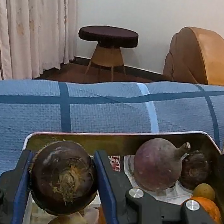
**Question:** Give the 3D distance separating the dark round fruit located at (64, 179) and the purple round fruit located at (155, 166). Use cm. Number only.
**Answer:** 10.1

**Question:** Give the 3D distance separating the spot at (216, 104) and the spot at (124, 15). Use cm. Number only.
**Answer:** 223.7

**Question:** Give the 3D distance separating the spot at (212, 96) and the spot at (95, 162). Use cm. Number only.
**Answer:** 24.5

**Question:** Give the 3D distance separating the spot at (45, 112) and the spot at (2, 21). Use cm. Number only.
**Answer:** 124.3

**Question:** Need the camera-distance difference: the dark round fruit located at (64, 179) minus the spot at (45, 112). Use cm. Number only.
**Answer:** -11.3

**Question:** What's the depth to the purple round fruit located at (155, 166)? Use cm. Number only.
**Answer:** 16.9

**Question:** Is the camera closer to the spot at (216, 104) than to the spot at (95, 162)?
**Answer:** Nope.

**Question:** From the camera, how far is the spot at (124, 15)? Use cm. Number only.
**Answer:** 218.5

